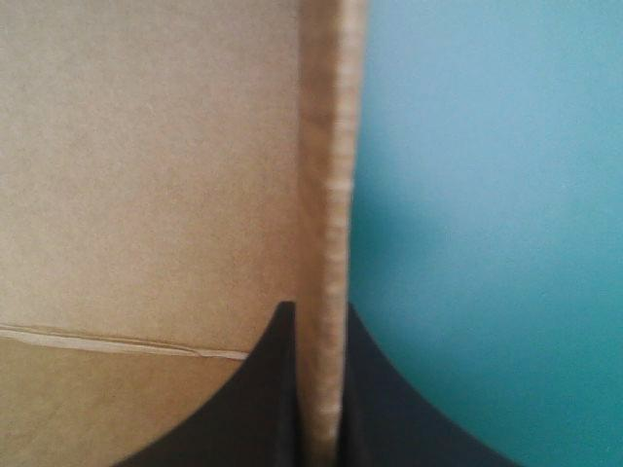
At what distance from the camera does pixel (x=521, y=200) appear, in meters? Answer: 0.202
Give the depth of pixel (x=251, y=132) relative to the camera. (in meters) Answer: 0.156
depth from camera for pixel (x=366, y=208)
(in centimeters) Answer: 20.6
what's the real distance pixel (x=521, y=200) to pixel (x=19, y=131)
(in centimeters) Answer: 19.0
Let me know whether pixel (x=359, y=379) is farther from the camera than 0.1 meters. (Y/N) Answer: N.
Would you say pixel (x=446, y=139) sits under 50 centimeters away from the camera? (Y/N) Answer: Y.
